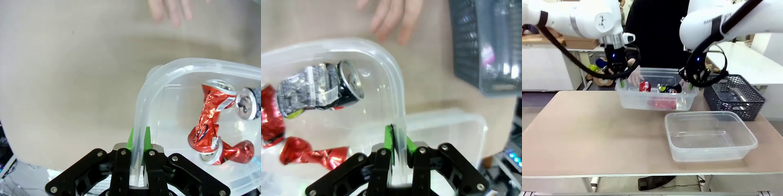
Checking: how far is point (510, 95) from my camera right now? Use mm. That's 233 millimetres.
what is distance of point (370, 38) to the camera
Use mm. About 304 millimetres.
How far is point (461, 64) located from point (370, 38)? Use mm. About 207 millimetres apart.
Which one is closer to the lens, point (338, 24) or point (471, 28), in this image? Point (471, 28) is nearer.
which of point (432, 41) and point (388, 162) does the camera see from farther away Probably point (432, 41).
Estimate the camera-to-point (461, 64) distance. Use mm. That's 291 millimetres.
